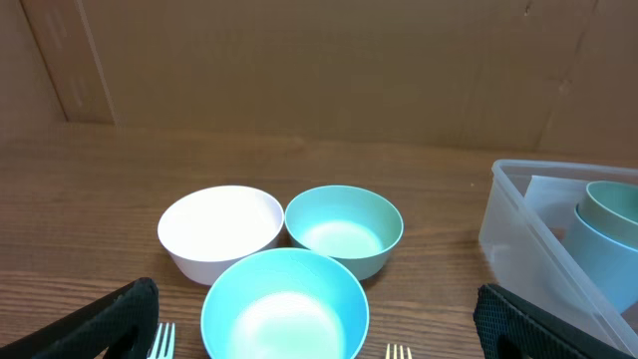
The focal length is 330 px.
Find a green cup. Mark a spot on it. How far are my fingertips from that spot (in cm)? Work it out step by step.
Where the fingertips would meet: at (317, 295), depth ≈ 9.5 cm
Green cup: at (344, 222), depth ≈ 38.6 cm
Ahead = object depth - fingertip depth = 38.6 - 9.5 = 29.1 cm
Right of the fingertips ≈ 3.0 cm
Down from the fingertips ≈ 1.6 cm
Straight-line distance = √(ahead² + right² + down²) = √(29.1² + 3.0² + 1.6²) = 29.3 cm
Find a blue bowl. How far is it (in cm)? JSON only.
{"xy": [286, 310], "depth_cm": 27.8}
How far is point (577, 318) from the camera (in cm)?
20.7
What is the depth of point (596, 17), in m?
0.492
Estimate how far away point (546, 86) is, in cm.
54.7
